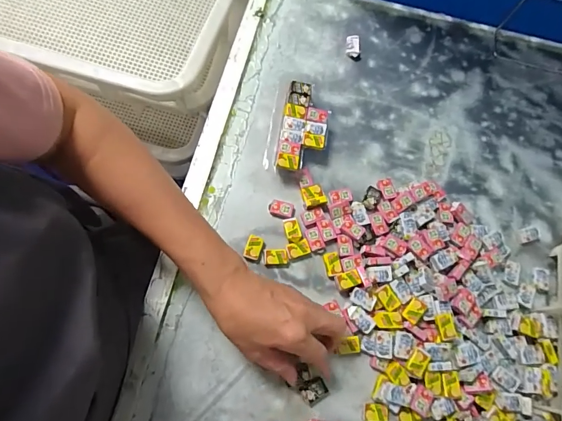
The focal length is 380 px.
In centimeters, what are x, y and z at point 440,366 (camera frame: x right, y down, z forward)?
(16.6, 16.3, 39.7)

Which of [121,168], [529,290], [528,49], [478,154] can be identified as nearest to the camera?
[121,168]

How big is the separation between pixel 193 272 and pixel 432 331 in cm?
27.0

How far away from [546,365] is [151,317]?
1.404ft

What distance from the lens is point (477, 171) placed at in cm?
49.4

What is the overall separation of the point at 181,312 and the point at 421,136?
0.370m

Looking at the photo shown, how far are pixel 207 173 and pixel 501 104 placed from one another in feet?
1.369

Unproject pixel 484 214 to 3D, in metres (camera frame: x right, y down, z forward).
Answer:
(0.255, 0.005, 0.477)

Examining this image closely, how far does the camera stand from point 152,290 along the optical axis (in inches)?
16.26

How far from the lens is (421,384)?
39.8cm

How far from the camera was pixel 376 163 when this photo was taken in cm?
48.8

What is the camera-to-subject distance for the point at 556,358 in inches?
16.42

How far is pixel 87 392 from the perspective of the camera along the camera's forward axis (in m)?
0.270

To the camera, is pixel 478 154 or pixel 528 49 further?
pixel 528 49

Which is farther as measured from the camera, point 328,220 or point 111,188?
point 328,220

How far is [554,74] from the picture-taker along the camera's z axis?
1.822 feet

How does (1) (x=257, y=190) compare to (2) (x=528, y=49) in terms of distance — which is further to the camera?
(2) (x=528, y=49)

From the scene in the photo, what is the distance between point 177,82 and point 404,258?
340 millimetres

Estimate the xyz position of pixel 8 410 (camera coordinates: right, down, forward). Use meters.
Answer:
(-0.154, 0.114, 0.217)

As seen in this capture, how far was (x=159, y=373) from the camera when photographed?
393 millimetres

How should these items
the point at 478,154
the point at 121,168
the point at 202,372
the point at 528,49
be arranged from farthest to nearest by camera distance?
the point at 528,49
the point at 478,154
the point at 202,372
the point at 121,168

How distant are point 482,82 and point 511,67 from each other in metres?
0.056

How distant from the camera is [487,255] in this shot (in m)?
0.444
